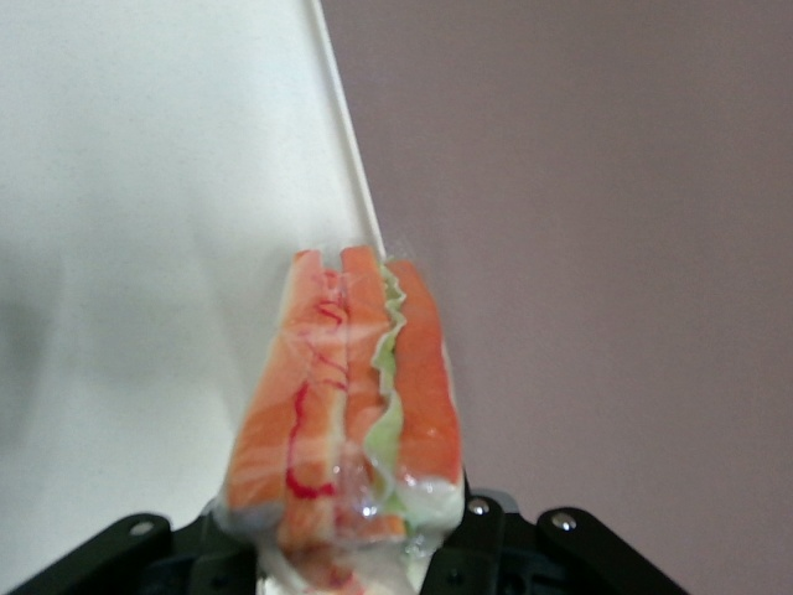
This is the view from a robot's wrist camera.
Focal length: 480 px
1. Determine the vertical component, in the gripper camera image, of the sandwich at (348, 397)'s offset from the gripper's pointing line. (in centimeters) No need to be exact.
It's 3 cm up.
2. Please give the three-axis offset from the jaws to the tray at (138, 248). (in centimeters) No need to be exact.
Looks like 10 cm left, 7 cm up and 6 cm forward.
